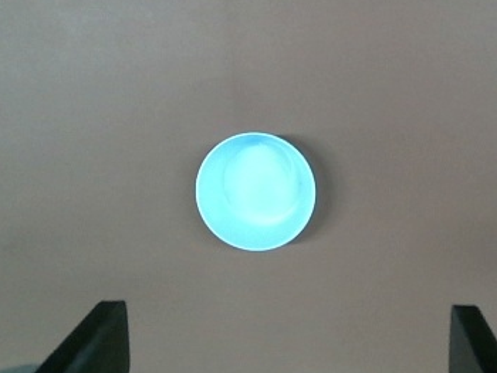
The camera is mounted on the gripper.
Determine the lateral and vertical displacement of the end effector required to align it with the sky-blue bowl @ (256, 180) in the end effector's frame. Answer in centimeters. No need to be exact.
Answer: left 6 centimeters, down 5 centimeters
